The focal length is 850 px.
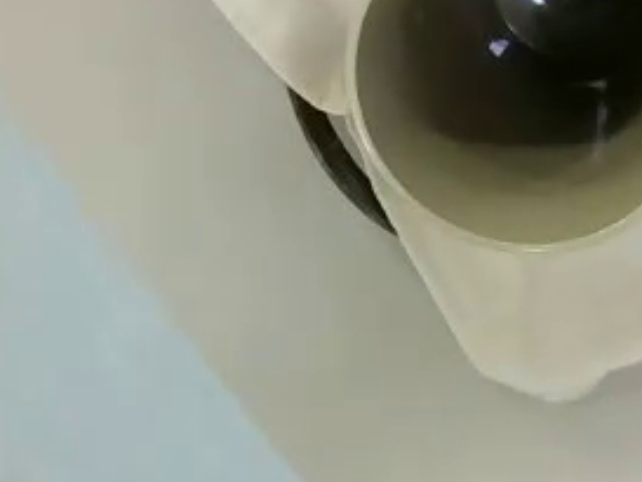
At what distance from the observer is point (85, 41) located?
1.385ft

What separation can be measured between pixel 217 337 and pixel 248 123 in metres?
0.130

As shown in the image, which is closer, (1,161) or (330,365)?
(330,365)

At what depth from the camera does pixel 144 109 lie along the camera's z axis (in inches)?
16.83

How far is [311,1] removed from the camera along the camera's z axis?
36.1 cm

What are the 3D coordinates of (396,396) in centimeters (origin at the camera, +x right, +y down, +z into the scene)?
(4.1, 8.3, 45.3)

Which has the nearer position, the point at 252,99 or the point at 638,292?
the point at 638,292

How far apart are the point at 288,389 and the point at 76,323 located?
1.291 metres

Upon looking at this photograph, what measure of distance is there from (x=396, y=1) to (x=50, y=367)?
1690 millimetres

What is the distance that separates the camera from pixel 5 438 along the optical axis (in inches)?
76.27

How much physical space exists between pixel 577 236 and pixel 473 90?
9.2cm

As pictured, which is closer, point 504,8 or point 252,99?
point 504,8

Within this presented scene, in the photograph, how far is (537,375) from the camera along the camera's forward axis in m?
0.392

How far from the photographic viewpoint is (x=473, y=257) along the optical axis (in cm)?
38.7

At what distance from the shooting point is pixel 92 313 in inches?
64.85

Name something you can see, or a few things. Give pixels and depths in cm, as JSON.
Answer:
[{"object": "tan cup", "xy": [527, 81], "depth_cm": 32.0}]

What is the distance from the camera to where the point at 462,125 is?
26.4 cm

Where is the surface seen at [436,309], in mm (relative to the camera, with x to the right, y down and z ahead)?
(58, 34, 423)
